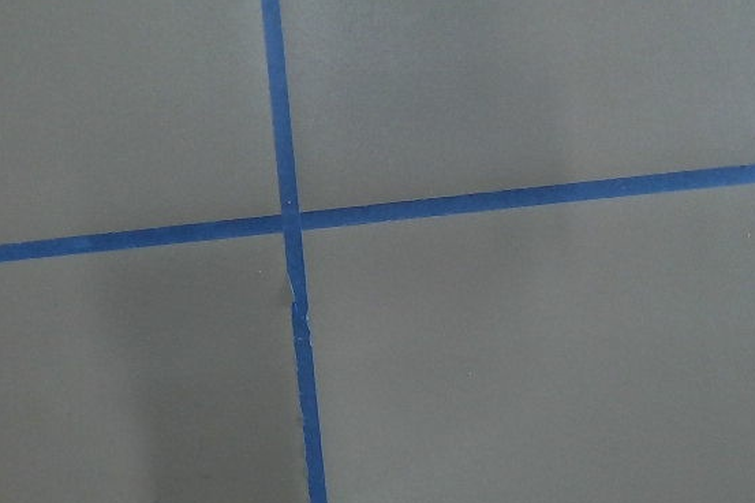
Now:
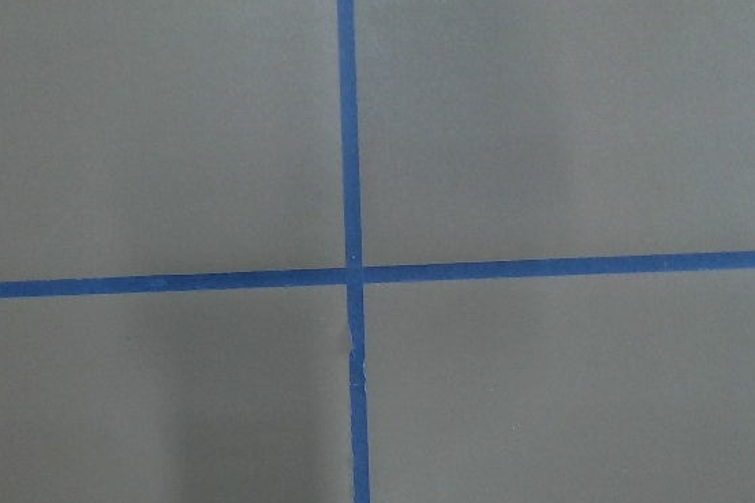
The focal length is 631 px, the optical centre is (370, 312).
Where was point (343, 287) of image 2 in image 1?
[280, 236]
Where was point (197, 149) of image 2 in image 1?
[113, 95]
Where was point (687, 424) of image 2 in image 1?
[653, 358]
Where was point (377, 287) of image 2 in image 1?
[316, 233]
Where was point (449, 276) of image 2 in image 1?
[393, 216]
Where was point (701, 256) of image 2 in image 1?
[661, 177]
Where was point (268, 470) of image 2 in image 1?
[214, 435]
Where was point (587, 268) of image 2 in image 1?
[540, 198]
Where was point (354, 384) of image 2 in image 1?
[298, 338]
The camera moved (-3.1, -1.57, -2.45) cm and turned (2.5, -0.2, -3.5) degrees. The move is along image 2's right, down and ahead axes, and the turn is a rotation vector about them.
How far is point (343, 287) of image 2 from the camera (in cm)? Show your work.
Match in image 1: (280, 236)
Lens distortion: small
With the camera's turn undone = (280, 236) rotated by (-2.5, 0.2, 3.5) degrees = (287, 259)
Parallax in x = 287 - 343 = -56 px
Pixels from centre = 287 - 370 = -83 px
Depth = (focal length * move right - pixels from centre * move ahead) / parallax = (631 * (-3.1) - (-83) * (-2.45)) / (-56) = (-1956.1 - 203.35) / (-56) = -2159.45 / (-56) = 38.6 cm
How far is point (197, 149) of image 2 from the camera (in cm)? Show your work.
Match in image 1: (113, 95)
Lens distortion: small
With the camera's turn undone = (113, 95) rotated by (-2.5, 0.2, 3.5) degrees = (132, 111)
Parallax in x = 132 - 197 = -65 px
Pixels from centre = 132 - 370 = -238 px
Depth = (focal length * move right - pixels from centre * move ahead) / parallax = (631 * (-3.1) - (-238) * (-2.45)) / (-65) = (-1956.1 - 583.1) / (-65) = -2539.2 / (-65) = 39.1 cm
